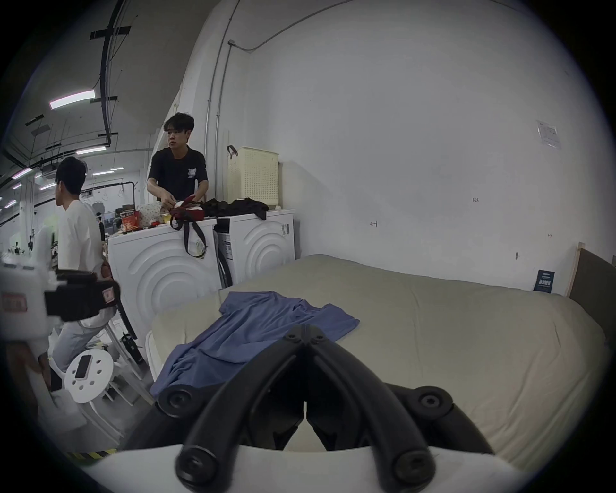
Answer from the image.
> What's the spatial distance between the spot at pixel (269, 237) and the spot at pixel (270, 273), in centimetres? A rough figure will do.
29 centimetres.
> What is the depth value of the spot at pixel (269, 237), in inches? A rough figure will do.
47 inches.
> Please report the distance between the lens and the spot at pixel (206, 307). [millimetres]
653 millimetres.
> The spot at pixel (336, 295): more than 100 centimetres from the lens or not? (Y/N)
N.
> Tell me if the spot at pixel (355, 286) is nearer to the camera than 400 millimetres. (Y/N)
N.
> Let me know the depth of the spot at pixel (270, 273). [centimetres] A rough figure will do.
101 centimetres.
